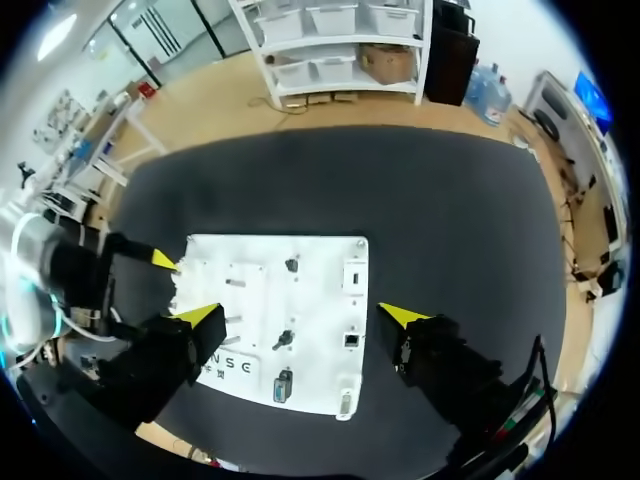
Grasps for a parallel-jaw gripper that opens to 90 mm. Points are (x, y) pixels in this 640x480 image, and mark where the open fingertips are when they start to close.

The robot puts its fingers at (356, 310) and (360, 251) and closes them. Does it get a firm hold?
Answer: Yes

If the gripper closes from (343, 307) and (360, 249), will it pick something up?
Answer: Yes

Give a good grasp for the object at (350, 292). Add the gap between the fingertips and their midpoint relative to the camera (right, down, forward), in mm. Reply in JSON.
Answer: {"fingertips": [[335, 280], [375, 280]], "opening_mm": 50, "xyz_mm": [57, 56, 252]}

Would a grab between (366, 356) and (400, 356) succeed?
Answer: No

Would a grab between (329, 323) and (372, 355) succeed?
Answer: Yes

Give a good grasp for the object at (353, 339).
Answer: [[334, 338], [369, 340]]

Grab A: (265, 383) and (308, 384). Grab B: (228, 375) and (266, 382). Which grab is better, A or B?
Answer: A

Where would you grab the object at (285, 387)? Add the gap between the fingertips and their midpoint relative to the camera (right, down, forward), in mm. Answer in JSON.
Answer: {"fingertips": [[272, 383], [300, 384]], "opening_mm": 37, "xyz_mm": [-28, 186, 214]}

